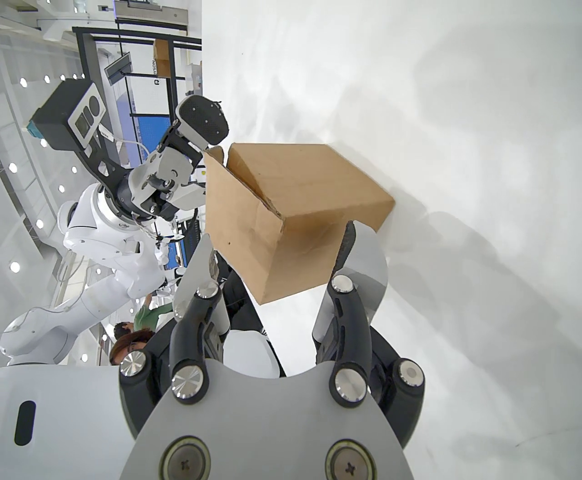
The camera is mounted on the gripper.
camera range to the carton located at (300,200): 11.2 centimetres
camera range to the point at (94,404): 35.1 centimetres
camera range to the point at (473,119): 8.8 centimetres
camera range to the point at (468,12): 7.9 centimetres
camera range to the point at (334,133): 16.9 centimetres
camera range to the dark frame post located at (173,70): 103.6 centimetres
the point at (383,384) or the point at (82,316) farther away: the point at (82,316)
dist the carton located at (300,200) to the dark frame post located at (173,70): 132.2 centimetres
